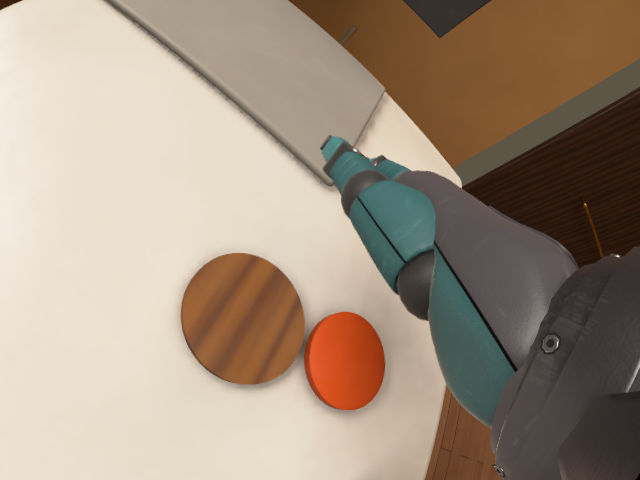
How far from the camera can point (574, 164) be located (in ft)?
4.152

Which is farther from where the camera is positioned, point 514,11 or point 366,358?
point 514,11

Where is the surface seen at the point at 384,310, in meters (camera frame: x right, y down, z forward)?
(0.062, 0.068, 0.290)

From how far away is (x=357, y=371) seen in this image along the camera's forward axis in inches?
8.91

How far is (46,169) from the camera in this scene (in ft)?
0.471

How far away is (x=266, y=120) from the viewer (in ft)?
0.888

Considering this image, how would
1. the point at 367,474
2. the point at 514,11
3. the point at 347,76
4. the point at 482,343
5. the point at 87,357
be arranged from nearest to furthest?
the point at 482,343
the point at 87,357
the point at 367,474
the point at 347,76
the point at 514,11

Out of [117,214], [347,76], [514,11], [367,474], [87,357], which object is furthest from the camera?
[514,11]

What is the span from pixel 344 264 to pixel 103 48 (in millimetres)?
303

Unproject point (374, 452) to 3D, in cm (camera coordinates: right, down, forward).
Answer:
(4.7, 18.1, 22.0)

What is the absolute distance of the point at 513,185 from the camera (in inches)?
60.12

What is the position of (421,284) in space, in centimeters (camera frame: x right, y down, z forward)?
(2.7, 1.2, 7.9)

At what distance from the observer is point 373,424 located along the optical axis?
23.1 centimetres

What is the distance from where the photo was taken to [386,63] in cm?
136.8

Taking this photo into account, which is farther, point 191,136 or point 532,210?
point 532,210

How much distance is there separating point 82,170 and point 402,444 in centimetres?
34.4

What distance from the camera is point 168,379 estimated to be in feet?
0.509

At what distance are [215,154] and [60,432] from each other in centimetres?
22.5

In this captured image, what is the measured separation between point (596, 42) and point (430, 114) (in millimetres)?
1002

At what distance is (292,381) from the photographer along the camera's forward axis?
20.4 centimetres

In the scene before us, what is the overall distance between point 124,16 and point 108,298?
28.5cm

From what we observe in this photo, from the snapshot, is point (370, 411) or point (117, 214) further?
point (370, 411)

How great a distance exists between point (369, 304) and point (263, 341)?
118mm
